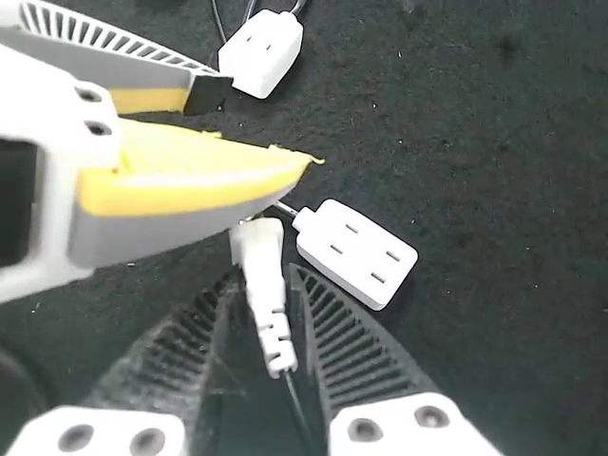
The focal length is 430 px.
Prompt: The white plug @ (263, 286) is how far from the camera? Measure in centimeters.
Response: About 11.9 centimeters.

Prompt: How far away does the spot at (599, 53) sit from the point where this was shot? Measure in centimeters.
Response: About 26.0 centimeters.

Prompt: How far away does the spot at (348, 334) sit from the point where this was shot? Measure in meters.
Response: About 0.099 meters.

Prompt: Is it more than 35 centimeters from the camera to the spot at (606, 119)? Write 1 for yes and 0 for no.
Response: 0

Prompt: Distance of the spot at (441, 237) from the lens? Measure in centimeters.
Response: About 21.1 centimeters.

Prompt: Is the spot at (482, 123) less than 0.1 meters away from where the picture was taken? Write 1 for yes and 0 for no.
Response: 0

